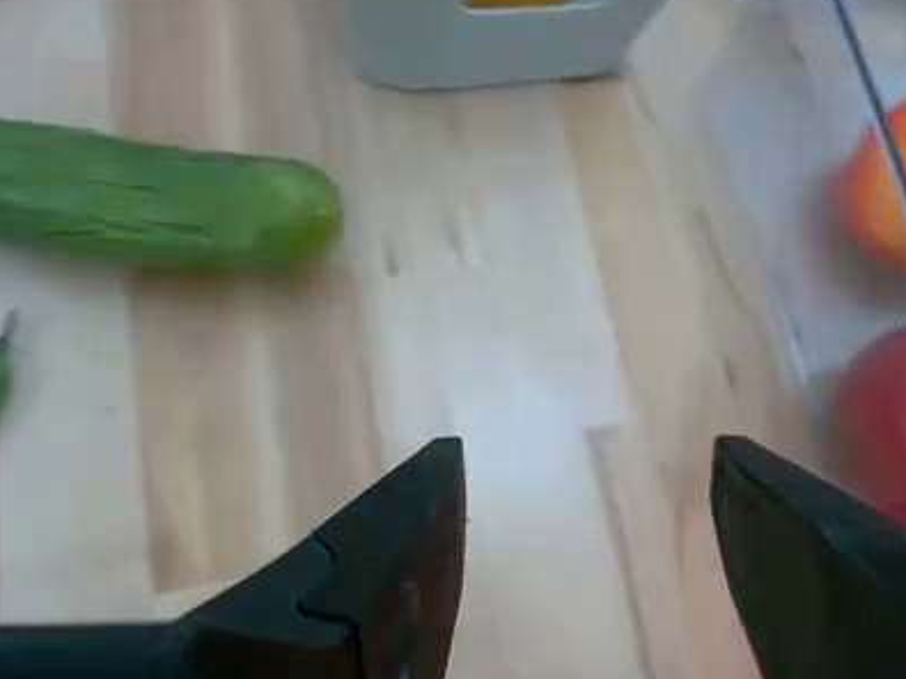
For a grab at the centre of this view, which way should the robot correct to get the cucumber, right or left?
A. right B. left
B
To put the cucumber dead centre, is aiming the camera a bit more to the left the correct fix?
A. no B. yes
B
